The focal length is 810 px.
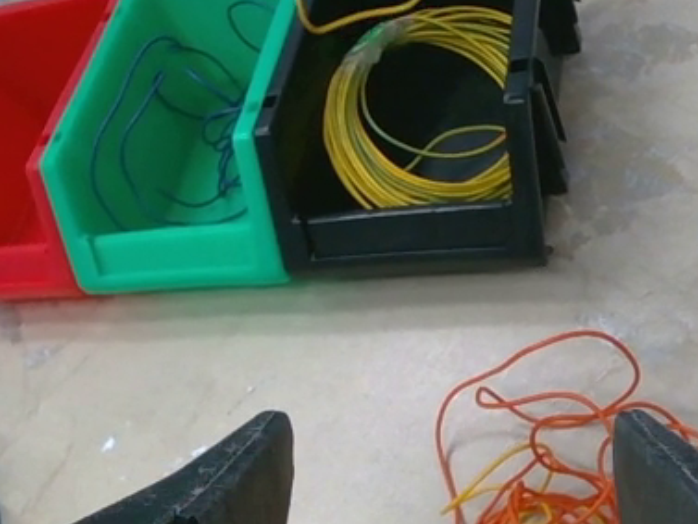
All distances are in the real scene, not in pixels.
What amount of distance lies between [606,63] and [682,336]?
6.41 inches

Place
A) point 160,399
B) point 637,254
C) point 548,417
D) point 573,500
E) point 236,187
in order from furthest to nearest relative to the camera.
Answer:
point 236,187 → point 160,399 → point 637,254 → point 548,417 → point 573,500

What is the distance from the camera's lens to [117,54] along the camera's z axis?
0.453 meters

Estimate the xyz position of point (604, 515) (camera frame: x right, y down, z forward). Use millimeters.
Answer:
(92, 91, 273)

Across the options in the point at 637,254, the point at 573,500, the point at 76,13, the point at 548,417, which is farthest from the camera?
the point at 76,13

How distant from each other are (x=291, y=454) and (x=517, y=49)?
0.221 metres

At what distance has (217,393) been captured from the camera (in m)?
0.392

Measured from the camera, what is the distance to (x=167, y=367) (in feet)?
1.367

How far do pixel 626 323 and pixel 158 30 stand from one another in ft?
1.026

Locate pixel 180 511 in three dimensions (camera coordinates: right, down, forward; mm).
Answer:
(-20, 30, 96)

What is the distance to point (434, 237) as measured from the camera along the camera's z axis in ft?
1.114

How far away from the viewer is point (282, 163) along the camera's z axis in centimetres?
35.9

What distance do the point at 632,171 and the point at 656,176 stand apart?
1.2 cm

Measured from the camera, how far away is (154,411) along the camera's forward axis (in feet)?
1.321

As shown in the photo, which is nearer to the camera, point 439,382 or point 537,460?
point 537,460

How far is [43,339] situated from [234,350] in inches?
5.13

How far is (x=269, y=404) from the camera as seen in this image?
374mm

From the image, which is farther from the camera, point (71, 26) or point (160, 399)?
point (71, 26)

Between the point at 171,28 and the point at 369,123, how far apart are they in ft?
0.520

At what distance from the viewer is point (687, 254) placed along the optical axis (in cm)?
32.2

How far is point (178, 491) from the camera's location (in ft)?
0.344

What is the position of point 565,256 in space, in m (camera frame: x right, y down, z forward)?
(0.096, -0.003, 0.348)
